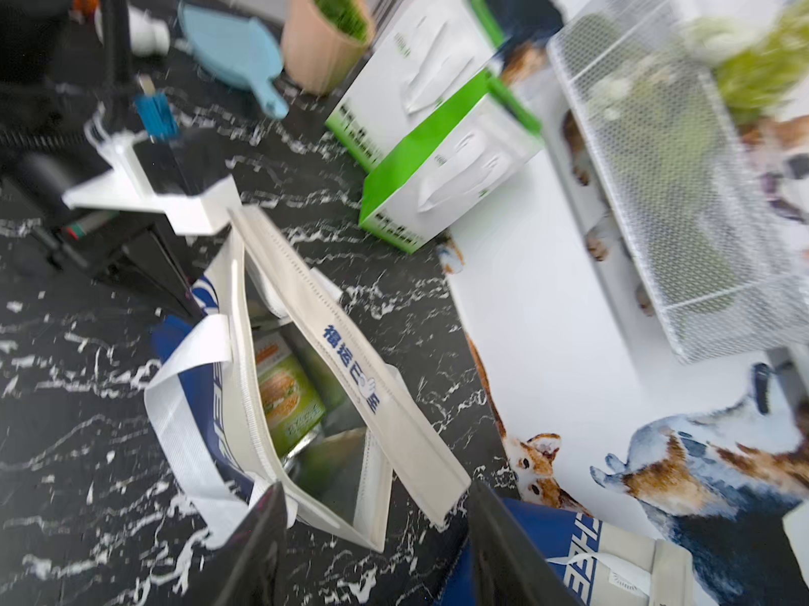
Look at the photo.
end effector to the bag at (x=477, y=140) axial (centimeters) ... 40
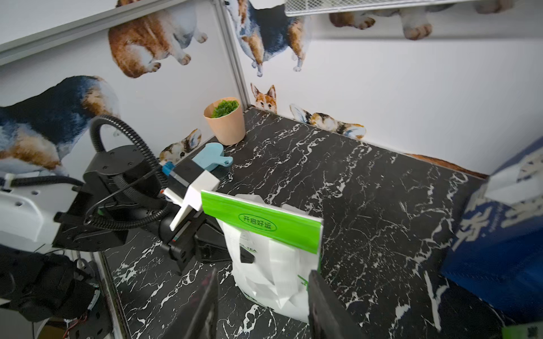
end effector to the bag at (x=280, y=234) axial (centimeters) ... 5
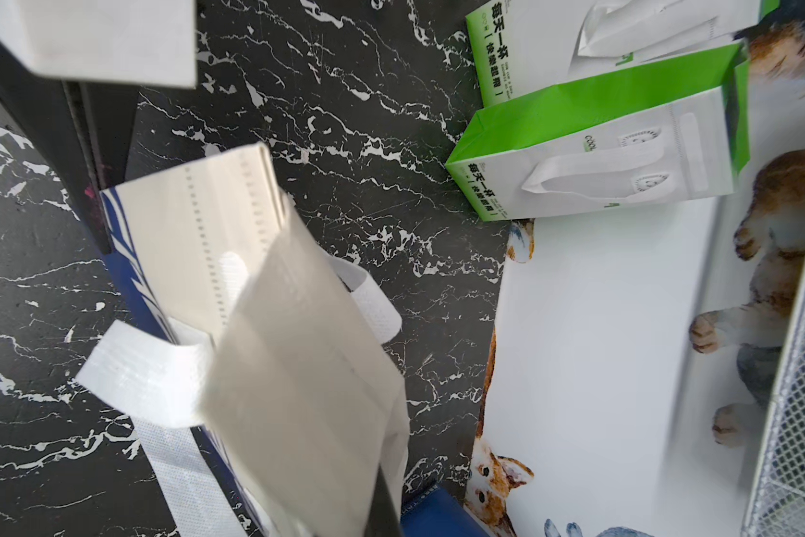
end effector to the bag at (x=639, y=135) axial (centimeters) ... 25
